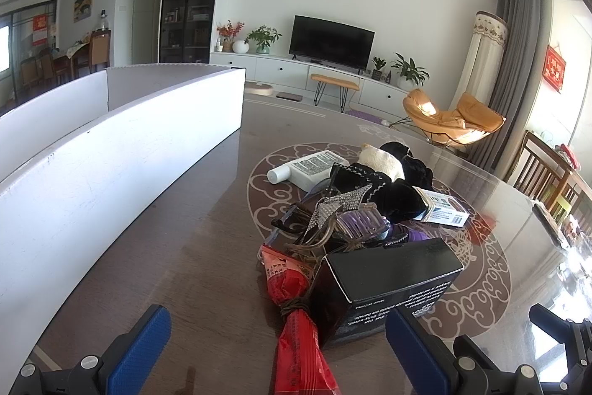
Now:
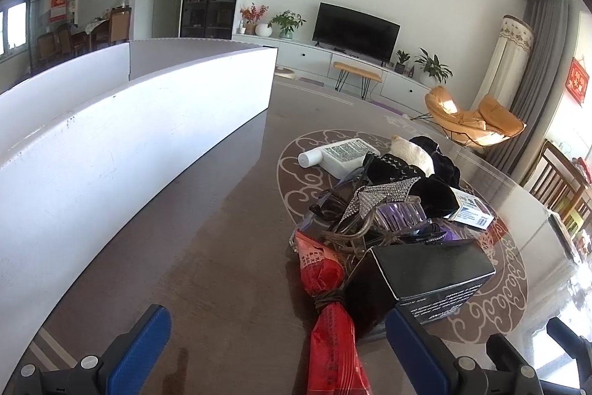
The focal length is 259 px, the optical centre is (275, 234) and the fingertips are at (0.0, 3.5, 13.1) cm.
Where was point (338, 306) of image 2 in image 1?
[300, 313]
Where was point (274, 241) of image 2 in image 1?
[244, 256]
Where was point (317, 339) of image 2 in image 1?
[283, 344]
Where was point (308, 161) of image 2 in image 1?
[276, 177]
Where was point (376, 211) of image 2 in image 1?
[337, 220]
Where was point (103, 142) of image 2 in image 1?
[81, 175]
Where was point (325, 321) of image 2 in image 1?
[289, 327]
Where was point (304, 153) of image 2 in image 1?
[273, 170]
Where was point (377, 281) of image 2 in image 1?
[334, 287]
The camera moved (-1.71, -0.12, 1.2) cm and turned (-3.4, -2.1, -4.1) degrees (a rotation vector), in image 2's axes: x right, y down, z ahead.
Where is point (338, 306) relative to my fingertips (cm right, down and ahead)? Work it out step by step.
In image 1: (300, 313)
Lens distortion: small
Corrected for the turn = (300, 313) rotated by (3.4, 2.1, 4.1) degrees = (304, 299)
Parallax in x = 304 − 338 = -34 px
Pixels from centre = 304 − 275 = 29 px
Depth = (focal length × move right − pixels from centre × move ahead) ÷ parallax = (259 × (-1.71) − 29 × 1.2) ÷ (-34) = (-442.89 − 34.8) ÷ (-34) = -477.69 ÷ (-34) = 14.0 cm
Right of the camera ≈ 3.6 cm
Down from the camera ≈ 4.1 cm
From the fingertips = (right, down, depth) − fingertips = (3.6, 4.1, 14.0) − (0.0, 3.5, 13.1) = (3.6, 0.6, 0.9) cm
If I closed now, would that point be between the fingertips? maybe
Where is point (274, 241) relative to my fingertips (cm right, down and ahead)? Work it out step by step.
In image 1: (244, 256)
Lens distortion: small
Corrected for the turn = (244, 256) rotated by (3.4, 2.1, 4.1) degrees = (253, 239)
Parallax in x = 253 − 274 = -21 px
Pixels from centre = 253 − 275 = -22 px
Depth = (focal length × move right − pixels from centre × move ahead) ÷ parallax = (259 × (-1.71) − (-22) × 1.2) ÷ (-21) = (-442.89 − (-26.4)) ÷ (-21) = -416.49 ÷ (-21) = 19.8 cm
Right of the camera = (x − centre x) × depth ÷ focal length = (274 − 275) × 19.8 ÷ 259 = -0.1 cm
Down from the camera = (y − centre y) × depth ÷ focal length = (241 − 234) × 19.8 ÷ 259 = 0.5 cm
From the fingertips = (right, down, depth) − fingertips = (-0.1, 0.5, 19.8) − (0.0, 3.5, 13.1) = (-0.1, -3.0, 6.7) cm
If I closed now, would that point be between the fingertips? no
